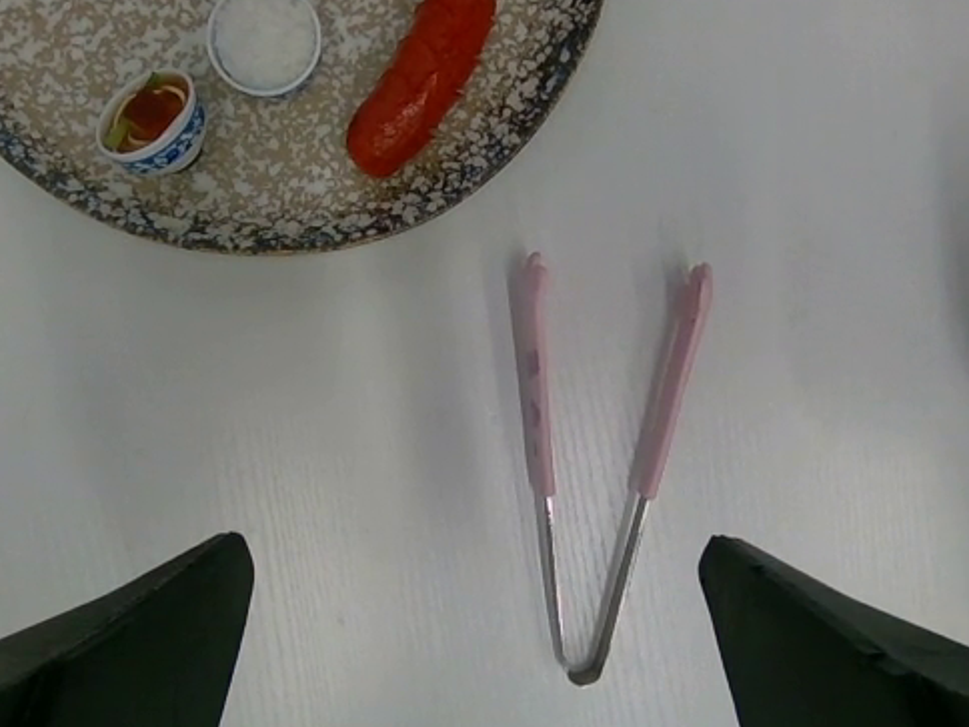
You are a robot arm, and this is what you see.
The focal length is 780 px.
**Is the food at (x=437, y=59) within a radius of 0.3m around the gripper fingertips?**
Yes.

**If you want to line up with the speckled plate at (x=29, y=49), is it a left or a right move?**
Left.

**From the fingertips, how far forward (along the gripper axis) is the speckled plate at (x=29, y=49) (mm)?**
231mm.

